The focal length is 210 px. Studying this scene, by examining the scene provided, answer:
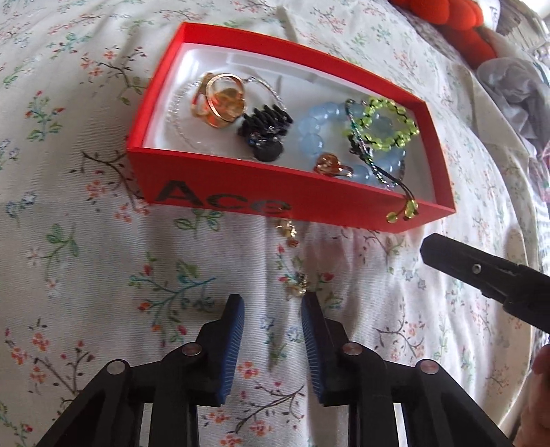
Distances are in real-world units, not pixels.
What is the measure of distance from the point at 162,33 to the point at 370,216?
0.22m

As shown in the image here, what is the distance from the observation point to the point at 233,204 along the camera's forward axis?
0.440 ft

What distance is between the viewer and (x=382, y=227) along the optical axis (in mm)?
167

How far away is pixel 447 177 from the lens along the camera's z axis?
0.14 m

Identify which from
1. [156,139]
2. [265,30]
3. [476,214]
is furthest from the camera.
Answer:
[476,214]

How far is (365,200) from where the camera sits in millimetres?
121

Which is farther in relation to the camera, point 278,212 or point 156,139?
point 278,212

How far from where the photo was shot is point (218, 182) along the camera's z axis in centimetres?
10.7

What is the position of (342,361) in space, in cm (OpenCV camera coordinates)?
(2.2, 4.2, 7.3)

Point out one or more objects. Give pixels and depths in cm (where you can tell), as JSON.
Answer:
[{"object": "blue bead bracelet", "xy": [316, 138]}, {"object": "black hair clip", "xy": [266, 134], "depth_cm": 10.7}, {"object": "gold ring", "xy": [220, 100]}, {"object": "small copper-toned ring", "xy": [330, 165]}, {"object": "floral bedspread", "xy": [103, 275], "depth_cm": 10.8}, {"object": "red box", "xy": [241, 199], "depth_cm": 12.6}]

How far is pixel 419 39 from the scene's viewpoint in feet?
1.06

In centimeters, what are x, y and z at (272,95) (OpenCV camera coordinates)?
(-0.2, -8.0, 13.3)

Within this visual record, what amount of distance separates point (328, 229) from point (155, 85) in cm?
13.2

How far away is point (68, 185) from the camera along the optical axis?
0.340 feet

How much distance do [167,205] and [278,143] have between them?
2.74 inches

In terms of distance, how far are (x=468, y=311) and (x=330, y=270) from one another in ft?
0.63

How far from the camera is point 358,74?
0.14m

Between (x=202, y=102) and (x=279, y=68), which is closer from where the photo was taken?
(x=202, y=102)
